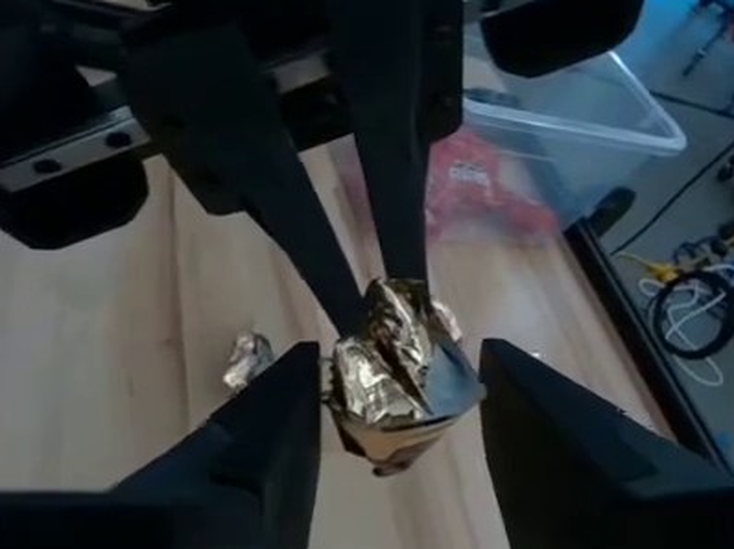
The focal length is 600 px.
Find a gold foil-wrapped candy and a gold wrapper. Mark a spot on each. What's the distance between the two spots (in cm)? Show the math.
Gold foil-wrapped candy: at (404, 385), depth ≈ 11.1 cm
Gold wrapper: at (253, 349), depth ≈ 35.7 cm
Offset across the image ≈ 6.6 cm
Depth offset = 35.7 - 11.1 = 24.6 cm
Distance = √(offset across the image² + depth offset²) = √(6.6² + 24.6²) = 25.5 cm
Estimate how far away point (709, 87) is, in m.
3.73
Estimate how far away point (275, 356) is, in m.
0.38
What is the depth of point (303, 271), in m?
0.12
